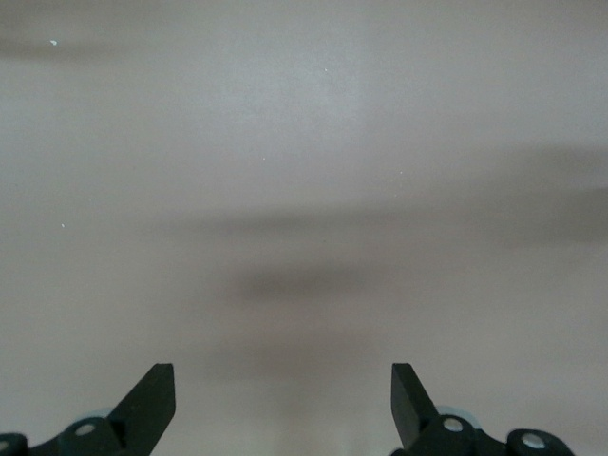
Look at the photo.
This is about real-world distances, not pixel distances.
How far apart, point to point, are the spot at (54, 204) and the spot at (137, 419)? 528 millimeters
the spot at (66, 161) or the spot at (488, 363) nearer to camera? The spot at (66, 161)
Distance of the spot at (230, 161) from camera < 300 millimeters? No
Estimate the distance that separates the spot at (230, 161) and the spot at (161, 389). 419 millimeters
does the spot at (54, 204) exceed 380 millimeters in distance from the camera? Yes
